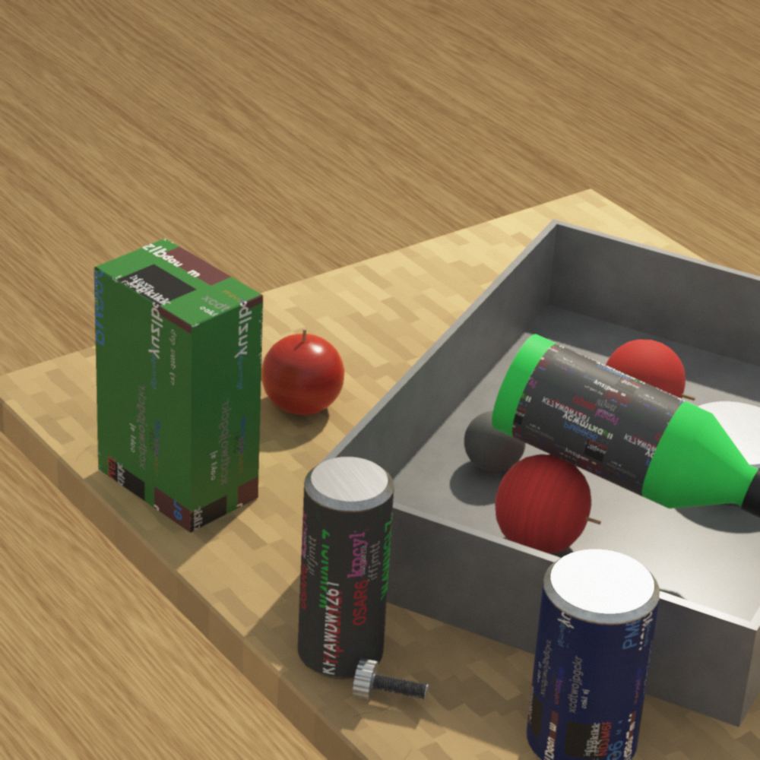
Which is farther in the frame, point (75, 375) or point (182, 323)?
point (75, 375)

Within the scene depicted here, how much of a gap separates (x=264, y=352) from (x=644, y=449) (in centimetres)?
37.3

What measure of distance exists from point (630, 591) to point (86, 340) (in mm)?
1884

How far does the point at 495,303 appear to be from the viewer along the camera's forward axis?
1.645m

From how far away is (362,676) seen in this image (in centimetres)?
134.8

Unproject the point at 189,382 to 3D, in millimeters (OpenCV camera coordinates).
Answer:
(-121, 2, 1429)

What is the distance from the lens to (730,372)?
169.0 cm

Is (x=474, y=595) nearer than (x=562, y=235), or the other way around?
(x=474, y=595)

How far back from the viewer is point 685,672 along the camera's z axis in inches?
53.41

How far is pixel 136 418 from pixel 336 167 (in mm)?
2068

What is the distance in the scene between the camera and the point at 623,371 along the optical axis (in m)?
1.588

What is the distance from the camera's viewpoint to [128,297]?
1.445 meters

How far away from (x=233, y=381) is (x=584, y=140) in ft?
7.423

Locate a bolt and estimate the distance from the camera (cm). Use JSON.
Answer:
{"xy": [381, 682], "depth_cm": 135.4}

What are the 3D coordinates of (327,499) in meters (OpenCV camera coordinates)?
(-0.031, 0.069, 1.306)

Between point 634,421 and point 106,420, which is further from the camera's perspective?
point 106,420

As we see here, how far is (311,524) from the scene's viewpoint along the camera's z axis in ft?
4.335

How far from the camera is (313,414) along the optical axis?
1.620 metres
